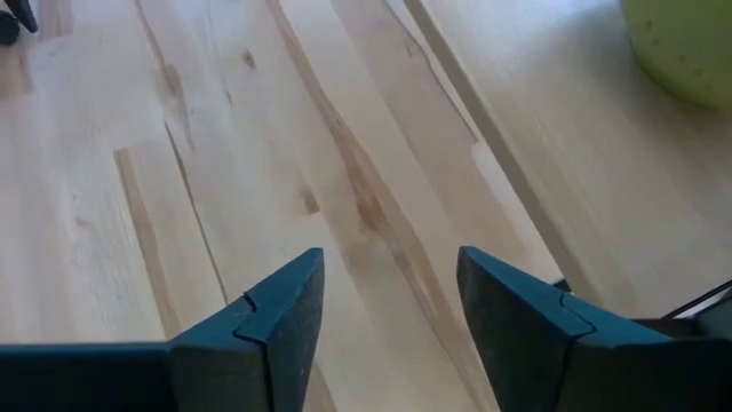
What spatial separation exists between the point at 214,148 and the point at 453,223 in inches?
7.80

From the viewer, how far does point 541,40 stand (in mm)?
166

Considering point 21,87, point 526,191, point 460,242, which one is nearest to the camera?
point 526,191

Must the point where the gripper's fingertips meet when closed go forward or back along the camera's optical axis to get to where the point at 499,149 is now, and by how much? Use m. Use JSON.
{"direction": "forward", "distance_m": 0.045}

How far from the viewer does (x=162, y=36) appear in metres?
0.330

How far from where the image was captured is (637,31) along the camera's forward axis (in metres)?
0.142

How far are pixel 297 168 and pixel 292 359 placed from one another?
23.5 centimetres

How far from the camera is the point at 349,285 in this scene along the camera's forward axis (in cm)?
27.0

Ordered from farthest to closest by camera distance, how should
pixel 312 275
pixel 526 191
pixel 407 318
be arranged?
pixel 407 318
pixel 526 191
pixel 312 275

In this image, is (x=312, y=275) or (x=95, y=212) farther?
(x=95, y=212)

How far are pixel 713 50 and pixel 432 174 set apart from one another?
0.650 feet

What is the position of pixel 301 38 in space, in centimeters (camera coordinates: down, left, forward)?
(-15.0, 5.6, 33.8)

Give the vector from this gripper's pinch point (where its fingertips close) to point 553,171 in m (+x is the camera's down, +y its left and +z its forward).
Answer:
(-0.031, -0.063, 0.036)

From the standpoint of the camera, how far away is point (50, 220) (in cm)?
27.2

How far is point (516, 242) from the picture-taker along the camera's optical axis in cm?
28.8

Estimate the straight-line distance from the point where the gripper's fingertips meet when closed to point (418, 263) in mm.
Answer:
174

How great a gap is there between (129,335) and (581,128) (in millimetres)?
292

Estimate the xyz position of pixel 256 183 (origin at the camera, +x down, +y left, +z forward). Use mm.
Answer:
(-16, 83, 291)

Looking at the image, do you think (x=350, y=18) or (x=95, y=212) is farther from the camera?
(x=350, y=18)

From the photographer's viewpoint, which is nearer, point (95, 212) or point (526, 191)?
point (526, 191)

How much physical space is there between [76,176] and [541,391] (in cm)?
33.7

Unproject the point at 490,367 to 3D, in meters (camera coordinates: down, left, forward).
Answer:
(0.040, -0.031, 0.091)

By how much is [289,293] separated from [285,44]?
310 mm

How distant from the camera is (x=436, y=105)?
323mm

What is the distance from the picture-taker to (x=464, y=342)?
0.262 meters

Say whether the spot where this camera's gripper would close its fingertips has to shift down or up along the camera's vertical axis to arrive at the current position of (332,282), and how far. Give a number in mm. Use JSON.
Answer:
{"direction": "down", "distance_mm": 38}

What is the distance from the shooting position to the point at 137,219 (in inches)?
10.88
